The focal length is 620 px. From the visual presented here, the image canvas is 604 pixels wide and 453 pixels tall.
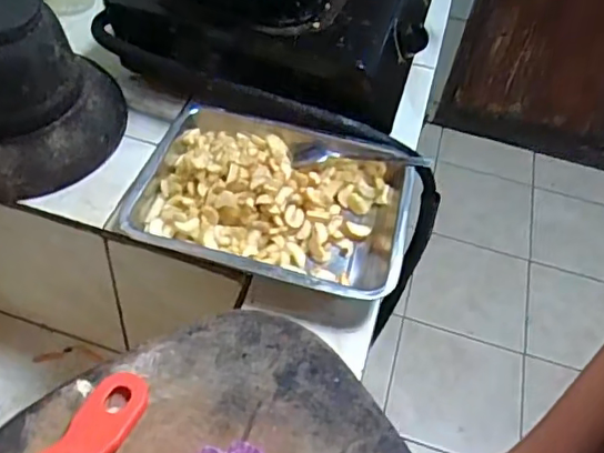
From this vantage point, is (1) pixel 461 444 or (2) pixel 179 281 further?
(1) pixel 461 444

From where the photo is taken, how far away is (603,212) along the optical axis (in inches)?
70.69

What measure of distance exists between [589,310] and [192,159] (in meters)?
1.304

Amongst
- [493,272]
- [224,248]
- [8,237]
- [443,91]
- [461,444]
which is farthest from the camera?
[443,91]

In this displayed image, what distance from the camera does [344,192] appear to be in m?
0.694

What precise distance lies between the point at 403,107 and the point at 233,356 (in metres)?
0.470

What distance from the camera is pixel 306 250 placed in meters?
0.644

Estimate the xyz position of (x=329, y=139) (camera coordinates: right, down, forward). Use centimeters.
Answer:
(3.1, -10.1, 71.3)

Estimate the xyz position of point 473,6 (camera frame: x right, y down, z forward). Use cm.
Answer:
(46.1, -59.3, 165.7)

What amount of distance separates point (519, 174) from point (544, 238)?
24.3 centimetres

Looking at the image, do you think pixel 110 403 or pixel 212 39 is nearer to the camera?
pixel 110 403

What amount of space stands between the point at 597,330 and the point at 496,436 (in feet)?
1.342

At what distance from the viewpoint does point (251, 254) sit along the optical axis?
62.0 cm

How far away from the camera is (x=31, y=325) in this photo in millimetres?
855

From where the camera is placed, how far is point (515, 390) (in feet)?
4.738

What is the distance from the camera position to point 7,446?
1.469 feet

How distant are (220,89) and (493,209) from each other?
120.2 cm

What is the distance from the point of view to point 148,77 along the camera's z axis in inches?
30.42

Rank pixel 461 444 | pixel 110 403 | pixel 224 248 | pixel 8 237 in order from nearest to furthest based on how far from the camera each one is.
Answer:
1. pixel 110 403
2. pixel 224 248
3. pixel 8 237
4. pixel 461 444

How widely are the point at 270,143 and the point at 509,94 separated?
1.381 meters

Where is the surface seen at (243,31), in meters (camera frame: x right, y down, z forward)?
(-0.068, -0.226, 0.707)

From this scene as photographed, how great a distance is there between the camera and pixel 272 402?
19.30 inches

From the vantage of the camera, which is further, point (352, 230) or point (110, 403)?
point (352, 230)
